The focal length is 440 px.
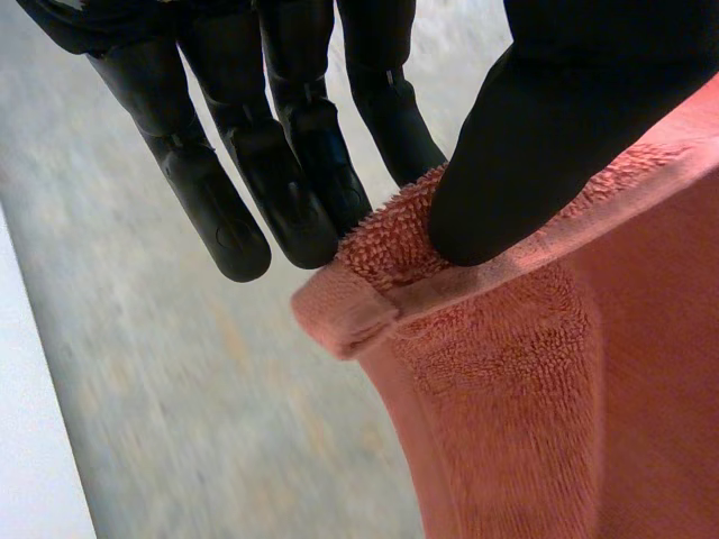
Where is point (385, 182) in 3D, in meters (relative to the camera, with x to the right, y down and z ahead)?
(0.036, -0.130, 0.630)

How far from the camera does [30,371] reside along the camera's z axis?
19.75 inches

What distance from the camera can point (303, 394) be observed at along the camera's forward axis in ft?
1.752

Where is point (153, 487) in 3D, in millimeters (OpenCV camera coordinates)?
(-239, 248, 504)

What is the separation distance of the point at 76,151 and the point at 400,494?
659 millimetres

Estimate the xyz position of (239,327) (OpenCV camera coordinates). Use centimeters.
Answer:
(-15.5, 6.9, 56.5)

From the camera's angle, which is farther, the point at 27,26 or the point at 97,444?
the point at 27,26

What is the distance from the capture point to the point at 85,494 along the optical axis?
19.74 inches

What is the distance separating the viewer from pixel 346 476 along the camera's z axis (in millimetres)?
500

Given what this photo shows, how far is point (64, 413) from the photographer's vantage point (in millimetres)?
536

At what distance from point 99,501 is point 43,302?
268mm

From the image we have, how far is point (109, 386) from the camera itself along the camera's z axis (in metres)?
0.545

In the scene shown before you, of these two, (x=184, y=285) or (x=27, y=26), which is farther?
(x=27, y=26)

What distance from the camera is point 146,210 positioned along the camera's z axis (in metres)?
0.619

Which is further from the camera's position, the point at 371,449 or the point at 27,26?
the point at 27,26

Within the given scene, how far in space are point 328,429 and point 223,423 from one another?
0.417 feet

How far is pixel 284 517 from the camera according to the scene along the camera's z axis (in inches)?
19.25

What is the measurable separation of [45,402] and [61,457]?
65 millimetres

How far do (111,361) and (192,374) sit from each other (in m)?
0.108

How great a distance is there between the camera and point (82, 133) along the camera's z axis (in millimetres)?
665

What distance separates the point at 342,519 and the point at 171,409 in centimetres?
24.0
